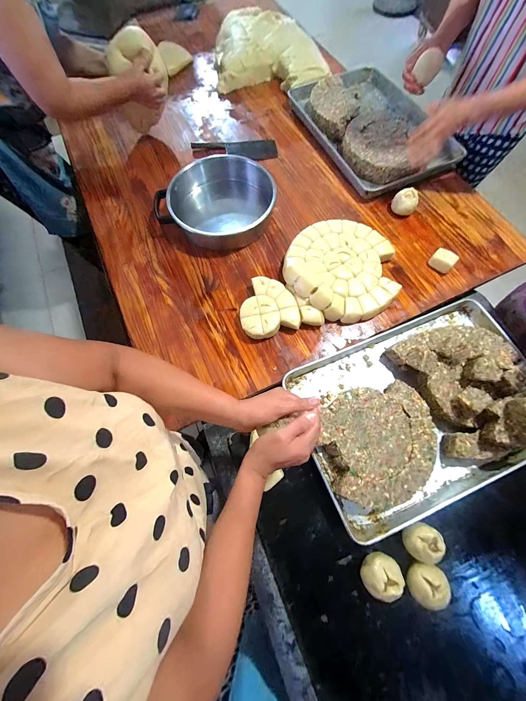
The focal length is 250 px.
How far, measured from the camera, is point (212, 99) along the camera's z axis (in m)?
1.031

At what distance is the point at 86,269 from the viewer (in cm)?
140.1

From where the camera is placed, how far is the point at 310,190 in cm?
86.8

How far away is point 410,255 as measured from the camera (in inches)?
30.68

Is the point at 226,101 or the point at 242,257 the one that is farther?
the point at 226,101

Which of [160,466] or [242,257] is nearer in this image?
[160,466]

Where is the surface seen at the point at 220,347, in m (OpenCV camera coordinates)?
(-0.115, -0.007, 0.683)

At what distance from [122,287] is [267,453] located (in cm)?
69.8

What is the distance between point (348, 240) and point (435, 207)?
0.363 m

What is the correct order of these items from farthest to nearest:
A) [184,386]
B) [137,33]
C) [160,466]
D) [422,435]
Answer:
[137,33], [422,435], [184,386], [160,466]

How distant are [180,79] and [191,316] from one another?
115.0cm

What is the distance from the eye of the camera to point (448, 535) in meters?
0.570

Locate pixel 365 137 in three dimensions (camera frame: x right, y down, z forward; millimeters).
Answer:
(356, -741, 880)

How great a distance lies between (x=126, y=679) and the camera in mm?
172

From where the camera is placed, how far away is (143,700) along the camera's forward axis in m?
0.177

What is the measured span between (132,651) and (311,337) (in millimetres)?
613

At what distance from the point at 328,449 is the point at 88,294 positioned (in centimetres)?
158.4

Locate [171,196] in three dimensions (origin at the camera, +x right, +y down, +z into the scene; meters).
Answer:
(-0.274, -0.462, 0.757)

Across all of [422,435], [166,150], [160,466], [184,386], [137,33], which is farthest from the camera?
[166,150]

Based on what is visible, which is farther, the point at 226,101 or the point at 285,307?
the point at 226,101

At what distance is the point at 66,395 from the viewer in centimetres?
23.7

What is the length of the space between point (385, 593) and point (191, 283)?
2.789ft

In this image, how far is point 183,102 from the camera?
1028 millimetres
